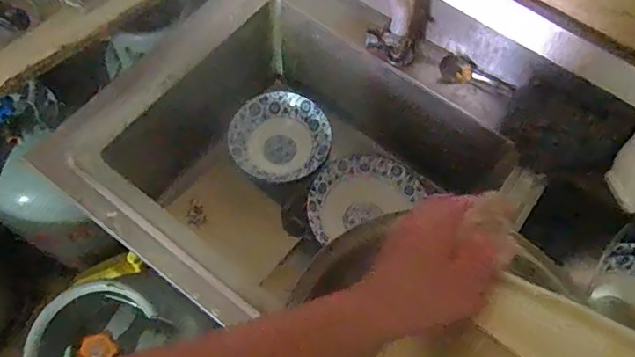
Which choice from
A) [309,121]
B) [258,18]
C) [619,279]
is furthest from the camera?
[309,121]

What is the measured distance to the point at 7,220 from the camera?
1021mm

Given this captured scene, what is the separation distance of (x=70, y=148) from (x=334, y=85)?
463 millimetres

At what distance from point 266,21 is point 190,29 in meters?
0.149

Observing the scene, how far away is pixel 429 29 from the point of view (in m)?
0.815

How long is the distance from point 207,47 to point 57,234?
568mm

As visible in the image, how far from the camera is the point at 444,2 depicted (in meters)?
0.770

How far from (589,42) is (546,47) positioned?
5.8 centimetres

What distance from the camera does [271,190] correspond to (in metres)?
0.939

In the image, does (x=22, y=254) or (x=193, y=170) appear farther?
(x=22, y=254)

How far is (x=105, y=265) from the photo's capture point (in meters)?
1.153

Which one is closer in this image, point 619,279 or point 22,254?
point 619,279

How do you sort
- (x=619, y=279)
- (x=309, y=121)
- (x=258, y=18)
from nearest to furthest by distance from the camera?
(x=619, y=279), (x=258, y=18), (x=309, y=121)

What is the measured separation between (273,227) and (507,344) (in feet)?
2.097

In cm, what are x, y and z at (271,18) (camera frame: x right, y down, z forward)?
(-8.6, -29.8, 92.1)

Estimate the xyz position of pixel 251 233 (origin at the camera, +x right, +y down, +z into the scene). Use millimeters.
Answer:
(-123, 102, 918)

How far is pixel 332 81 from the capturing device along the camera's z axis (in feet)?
3.049

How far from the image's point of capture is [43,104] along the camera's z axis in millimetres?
950

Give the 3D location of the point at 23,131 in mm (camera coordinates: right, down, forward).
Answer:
(-572, -91, 961)

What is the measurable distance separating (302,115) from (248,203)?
0.210 metres

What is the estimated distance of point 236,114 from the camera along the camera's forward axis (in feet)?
3.173

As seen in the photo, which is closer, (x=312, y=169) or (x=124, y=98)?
(x=124, y=98)

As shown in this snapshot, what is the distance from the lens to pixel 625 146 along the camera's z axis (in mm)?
706
